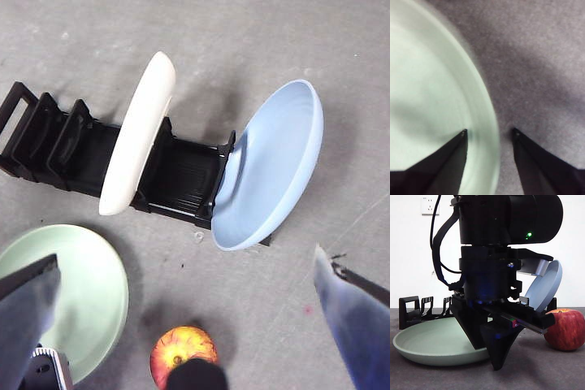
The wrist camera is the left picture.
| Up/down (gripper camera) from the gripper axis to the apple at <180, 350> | down |
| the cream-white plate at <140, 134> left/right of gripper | left |
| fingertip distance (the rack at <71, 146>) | 0.443 m |
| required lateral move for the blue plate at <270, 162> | right |
